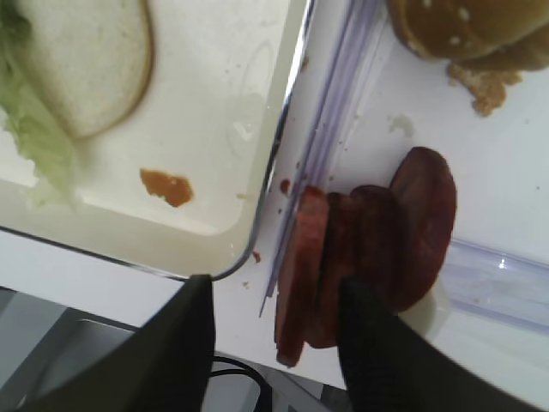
Input: Swiping the lettuce at <43, 142> toward the gripper: right or left, from the camera's view?
Output: right
Input: If the lettuce at <43, 142> stays put and the bun at <486, 34> is nudged sideways toward it, is the bun at <486, 34> nudged left or right?
Output: left
Input: Trimming the picture strip by strip from its bottom, does the lettuce at <43, 142> survive longer than the bun at <486, 34>?
Output: no
Input: Making a collage where they overlap and the real depth order is kept, which of the lettuce at <43, 142> or the bun at <486, 34> goes behind?
Output: the lettuce
Input: Where would you grab the bun at <486, 34>, its left or right side, to pull it in toward the middle of the image?
Output: left
